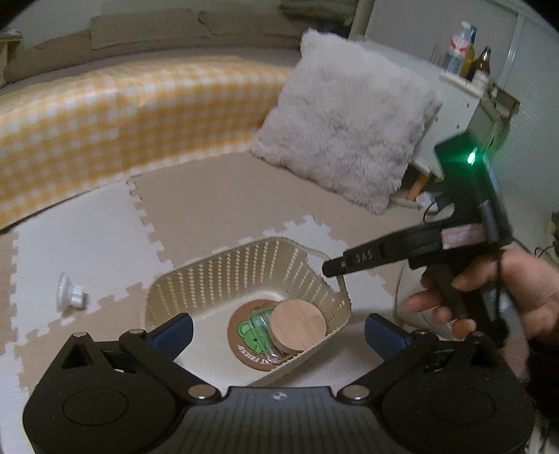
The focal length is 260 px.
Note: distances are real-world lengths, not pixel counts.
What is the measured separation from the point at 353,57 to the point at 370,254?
19.84 inches

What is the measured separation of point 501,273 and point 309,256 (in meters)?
0.21

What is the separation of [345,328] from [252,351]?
13.7 cm

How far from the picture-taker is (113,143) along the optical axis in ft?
1.29

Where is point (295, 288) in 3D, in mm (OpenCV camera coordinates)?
(21, 45, 339)

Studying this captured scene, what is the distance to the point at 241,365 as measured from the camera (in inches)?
11.24

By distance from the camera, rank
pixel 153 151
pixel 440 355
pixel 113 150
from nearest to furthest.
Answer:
pixel 440 355, pixel 113 150, pixel 153 151

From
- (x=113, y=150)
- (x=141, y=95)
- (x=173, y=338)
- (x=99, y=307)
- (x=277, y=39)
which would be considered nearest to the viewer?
(x=173, y=338)

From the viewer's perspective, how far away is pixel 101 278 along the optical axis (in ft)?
1.05

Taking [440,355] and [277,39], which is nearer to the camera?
[440,355]

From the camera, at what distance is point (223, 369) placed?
0.28 m

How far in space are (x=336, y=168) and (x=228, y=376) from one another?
0.45 metres

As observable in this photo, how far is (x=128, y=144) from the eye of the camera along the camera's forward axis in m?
0.42

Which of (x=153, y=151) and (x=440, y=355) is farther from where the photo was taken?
(x=153, y=151)

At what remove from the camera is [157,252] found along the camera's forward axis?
0.38 m

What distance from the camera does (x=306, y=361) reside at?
1.010 feet

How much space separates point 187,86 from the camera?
405 millimetres

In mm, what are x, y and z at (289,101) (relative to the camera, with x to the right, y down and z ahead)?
(24, -353, 527)

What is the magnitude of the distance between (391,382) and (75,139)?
21.25 inches

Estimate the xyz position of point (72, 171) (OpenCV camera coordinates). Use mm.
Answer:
(-405, -164, 373)

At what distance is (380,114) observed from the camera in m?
0.45

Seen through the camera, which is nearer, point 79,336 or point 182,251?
point 79,336

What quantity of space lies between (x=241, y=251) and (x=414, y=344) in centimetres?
23.4
